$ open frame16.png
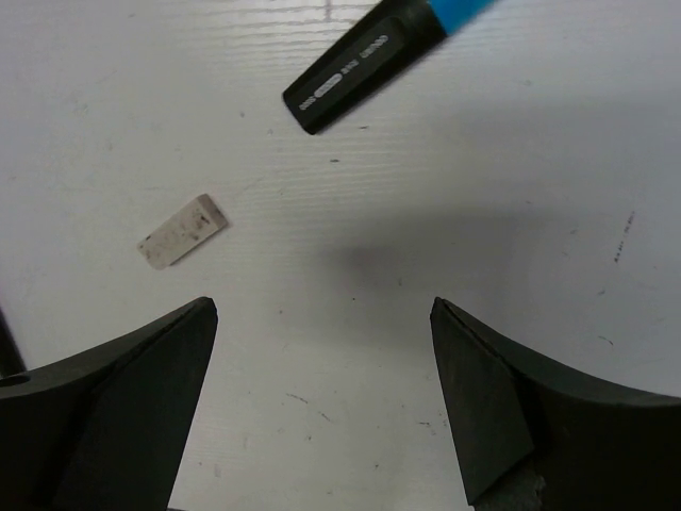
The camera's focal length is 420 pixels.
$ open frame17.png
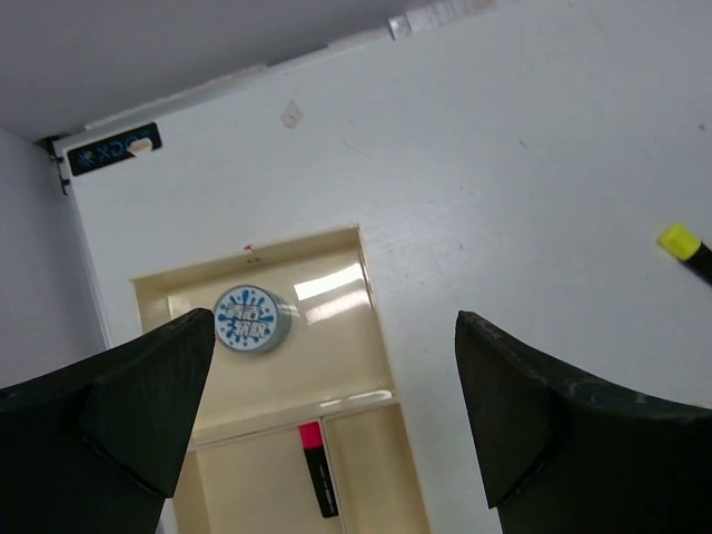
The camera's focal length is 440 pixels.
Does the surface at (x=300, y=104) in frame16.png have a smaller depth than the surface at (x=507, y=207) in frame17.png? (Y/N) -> Y.
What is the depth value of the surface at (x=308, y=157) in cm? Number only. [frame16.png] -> 20.9
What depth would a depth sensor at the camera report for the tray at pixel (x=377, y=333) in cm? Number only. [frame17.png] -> 46.8
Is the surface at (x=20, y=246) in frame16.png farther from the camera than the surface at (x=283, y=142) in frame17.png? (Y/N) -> N.
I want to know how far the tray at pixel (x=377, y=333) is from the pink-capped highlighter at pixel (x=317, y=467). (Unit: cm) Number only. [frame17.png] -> 14.8
